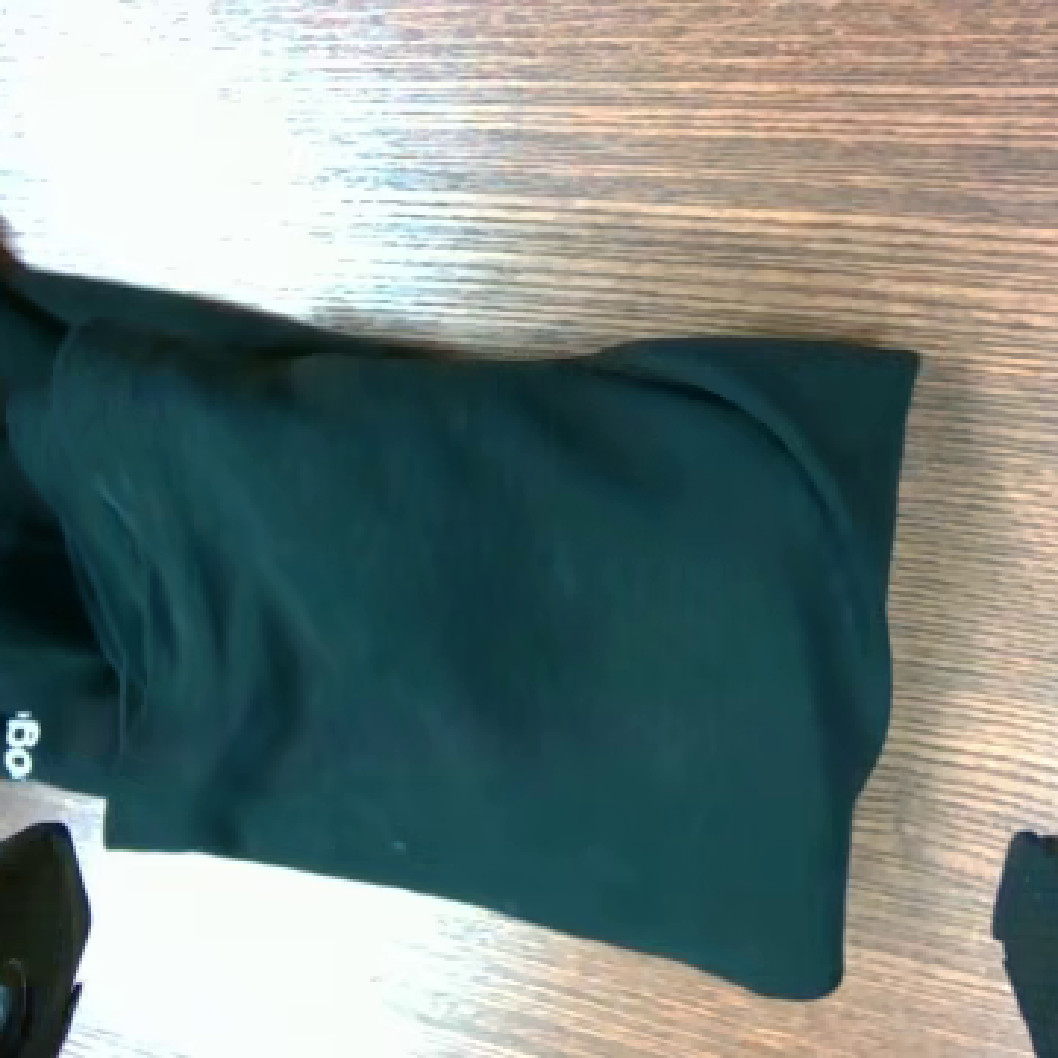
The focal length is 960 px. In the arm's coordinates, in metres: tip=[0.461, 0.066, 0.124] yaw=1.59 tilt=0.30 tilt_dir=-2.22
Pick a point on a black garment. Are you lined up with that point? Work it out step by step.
Black garment: pixel (448, 648)
Going straight down, the gripper lands at: (690, 570)
Gap right in the picture: about -0.053 m
Gap up in the picture: about -0.021 m
Picture right, in the arm's axes = (cos(yaw), sin(yaw)) = (cos(1.59), sin(1.59)) = (-0.019, 1.000)
Picture up, in the arm's axes = (-sin(yaw), cos(yaw)) = (-1.000, -0.019)
Move = gap right * picture right + gap up * picture up = -0.053 * (-0.019, 1.000) + (-0.021) * (-1.000, -0.019) = (0.022, -0.053) m
New position = tip + move = (0.461, 0.066) + (0.022, -0.053) = (0.483, 0.013) m
Distance to move = sqrt(0.022^2 + (-0.053)^2) = 0.057 m
Lined up (within 0.02 m)? 0.057 >= 0.02, so no
